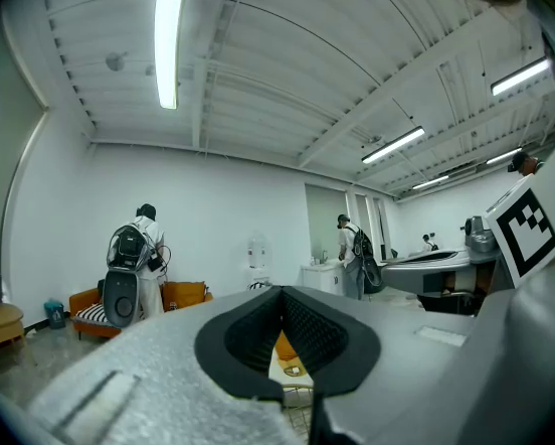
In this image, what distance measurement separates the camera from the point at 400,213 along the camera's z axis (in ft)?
16.26

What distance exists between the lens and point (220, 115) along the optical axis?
5.621 ft

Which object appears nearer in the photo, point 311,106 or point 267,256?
point 311,106

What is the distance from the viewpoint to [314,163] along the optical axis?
3.10m

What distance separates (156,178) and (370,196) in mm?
5341

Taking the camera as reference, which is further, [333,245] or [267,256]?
[333,245]

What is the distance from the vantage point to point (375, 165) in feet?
10.34

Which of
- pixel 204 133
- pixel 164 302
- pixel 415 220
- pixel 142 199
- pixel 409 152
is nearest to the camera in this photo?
pixel 164 302

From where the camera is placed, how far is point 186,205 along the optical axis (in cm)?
203.7

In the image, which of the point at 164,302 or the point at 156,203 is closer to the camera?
the point at 164,302

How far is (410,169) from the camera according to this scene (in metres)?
3.21

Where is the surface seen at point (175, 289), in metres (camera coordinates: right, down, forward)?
(-1.291, 0.869, 1.655)

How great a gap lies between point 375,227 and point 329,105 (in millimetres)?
3759

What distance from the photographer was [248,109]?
1.66 meters

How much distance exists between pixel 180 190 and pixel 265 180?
4.771 feet

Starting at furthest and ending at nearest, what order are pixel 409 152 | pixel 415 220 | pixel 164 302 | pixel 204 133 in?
pixel 415 220 > pixel 409 152 > pixel 204 133 > pixel 164 302

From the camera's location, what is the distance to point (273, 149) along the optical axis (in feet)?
8.51

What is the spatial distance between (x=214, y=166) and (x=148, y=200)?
1.16m

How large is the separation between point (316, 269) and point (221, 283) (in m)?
1.50

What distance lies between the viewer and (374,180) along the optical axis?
4.01m

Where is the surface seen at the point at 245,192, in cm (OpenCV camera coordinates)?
(-53.5, -49.9, 249.5)

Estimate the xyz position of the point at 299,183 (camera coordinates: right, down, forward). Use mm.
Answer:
(449, -801, 3054)

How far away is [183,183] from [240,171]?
96.7 centimetres
